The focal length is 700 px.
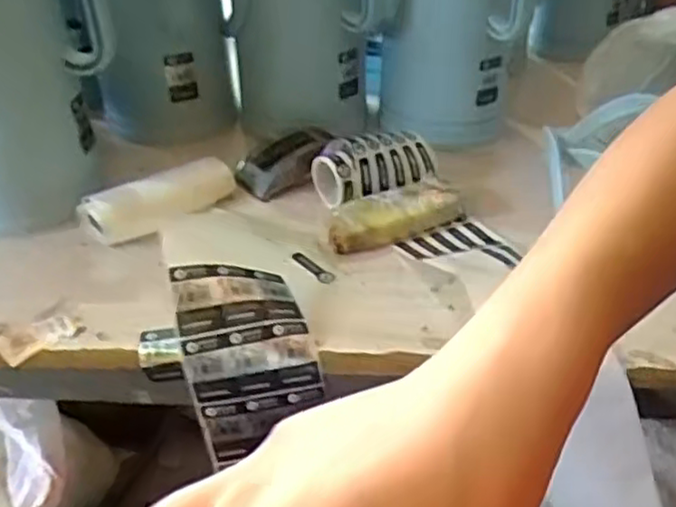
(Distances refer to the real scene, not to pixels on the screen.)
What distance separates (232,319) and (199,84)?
0.343 m

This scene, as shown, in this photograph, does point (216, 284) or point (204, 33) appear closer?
point (216, 284)

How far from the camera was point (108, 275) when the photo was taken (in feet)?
2.050

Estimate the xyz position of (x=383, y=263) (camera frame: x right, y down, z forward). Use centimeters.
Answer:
(4.1, 0.9, 63.0)

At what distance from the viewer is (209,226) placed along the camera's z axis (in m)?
0.606

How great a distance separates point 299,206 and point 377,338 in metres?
0.195

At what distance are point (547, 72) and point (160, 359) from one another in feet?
2.280

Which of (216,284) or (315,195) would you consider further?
(315,195)

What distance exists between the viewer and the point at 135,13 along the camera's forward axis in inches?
28.55

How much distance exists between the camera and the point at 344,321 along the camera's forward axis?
0.568m

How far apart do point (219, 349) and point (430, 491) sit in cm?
37.1

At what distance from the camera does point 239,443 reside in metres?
0.567

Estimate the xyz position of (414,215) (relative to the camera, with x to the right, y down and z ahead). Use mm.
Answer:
(72, -36, 656)

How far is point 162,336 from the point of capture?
55.5cm

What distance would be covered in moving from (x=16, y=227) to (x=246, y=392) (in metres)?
0.287

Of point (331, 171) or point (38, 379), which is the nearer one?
point (38, 379)

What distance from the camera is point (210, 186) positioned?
0.687 meters

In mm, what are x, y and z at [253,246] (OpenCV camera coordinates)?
(-73, -6, 624)

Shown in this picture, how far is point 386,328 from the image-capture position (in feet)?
1.844

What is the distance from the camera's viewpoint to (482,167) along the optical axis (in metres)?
0.811

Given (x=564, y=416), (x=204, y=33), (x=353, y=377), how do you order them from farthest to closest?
(x=204, y=33) > (x=353, y=377) > (x=564, y=416)

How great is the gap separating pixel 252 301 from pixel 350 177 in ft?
0.612

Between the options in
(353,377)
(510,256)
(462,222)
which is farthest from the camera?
(462,222)
